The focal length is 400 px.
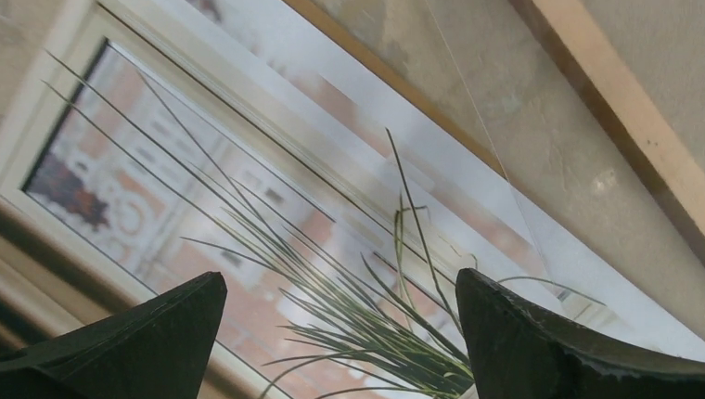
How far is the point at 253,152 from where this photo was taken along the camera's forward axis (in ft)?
0.673

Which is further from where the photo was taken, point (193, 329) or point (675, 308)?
point (675, 308)

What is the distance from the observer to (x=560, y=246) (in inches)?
7.60

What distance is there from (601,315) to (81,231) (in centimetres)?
28.3

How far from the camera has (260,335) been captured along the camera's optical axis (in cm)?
22.1

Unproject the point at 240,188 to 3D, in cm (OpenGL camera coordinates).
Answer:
(-5.8, 0.6, -20.9)

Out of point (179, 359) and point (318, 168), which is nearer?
point (179, 359)

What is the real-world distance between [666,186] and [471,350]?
121 millimetres

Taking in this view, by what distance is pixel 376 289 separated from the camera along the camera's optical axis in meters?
0.209

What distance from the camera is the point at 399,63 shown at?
0.635ft

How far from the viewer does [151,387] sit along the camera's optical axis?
0.094 metres

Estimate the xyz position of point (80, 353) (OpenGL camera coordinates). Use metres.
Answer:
(-0.050, -0.028, -0.073)

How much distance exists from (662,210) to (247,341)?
0.225 m

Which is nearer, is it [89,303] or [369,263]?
[369,263]

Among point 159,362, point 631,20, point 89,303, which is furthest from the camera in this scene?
point 89,303

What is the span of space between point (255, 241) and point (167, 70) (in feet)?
0.321

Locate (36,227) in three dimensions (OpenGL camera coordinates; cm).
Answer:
(-18.0, -1.6, -22.8)

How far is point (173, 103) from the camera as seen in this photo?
206 mm

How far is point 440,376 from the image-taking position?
212 mm

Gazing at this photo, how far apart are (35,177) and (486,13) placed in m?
0.253

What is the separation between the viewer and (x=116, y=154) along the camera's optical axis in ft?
0.704

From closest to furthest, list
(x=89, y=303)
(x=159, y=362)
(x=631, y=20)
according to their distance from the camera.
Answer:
(x=159, y=362)
(x=631, y=20)
(x=89, y=303)

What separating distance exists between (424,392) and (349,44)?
187mm
